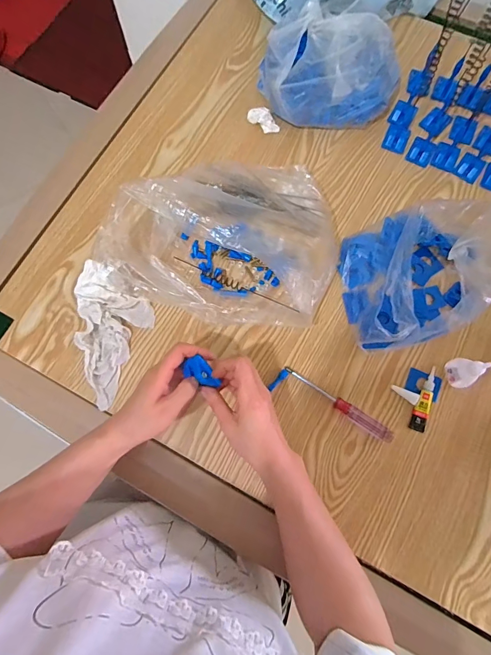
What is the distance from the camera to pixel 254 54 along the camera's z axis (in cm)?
64.1

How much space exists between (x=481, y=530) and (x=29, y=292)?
2.137 feet

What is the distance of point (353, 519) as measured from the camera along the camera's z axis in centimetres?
45.6

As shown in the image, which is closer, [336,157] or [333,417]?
[333,417]

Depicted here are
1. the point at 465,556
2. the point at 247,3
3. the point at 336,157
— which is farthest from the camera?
the point at 247,3

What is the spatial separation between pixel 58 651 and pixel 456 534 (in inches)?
16.72

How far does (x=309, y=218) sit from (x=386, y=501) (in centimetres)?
37.8

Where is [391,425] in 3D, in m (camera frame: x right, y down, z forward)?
(0.183, 0.124, 0.481)

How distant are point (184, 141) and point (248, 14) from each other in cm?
28.2

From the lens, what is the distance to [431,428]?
481 mm

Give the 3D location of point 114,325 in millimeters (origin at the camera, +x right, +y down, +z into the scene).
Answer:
(-173, -3, 504)

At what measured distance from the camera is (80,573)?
1.010 ft

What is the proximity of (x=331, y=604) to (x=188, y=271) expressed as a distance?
1.381 feet

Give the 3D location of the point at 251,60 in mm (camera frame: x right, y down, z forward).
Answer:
(10, -444, 637)

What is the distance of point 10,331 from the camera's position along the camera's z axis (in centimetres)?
51.7

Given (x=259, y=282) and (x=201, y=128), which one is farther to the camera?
(x=201, y=128)

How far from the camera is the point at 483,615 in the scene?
43.1 cm

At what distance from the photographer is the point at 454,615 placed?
0.440 meters

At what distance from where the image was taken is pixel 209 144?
0.592 metres

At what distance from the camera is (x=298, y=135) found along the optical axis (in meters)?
0.594

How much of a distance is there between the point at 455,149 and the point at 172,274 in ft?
1.508

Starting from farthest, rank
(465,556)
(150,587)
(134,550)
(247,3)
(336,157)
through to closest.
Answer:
(247,3) → (336,157) → (465,556) → (134,550) → (150,587)

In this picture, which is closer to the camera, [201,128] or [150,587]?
[150,587]
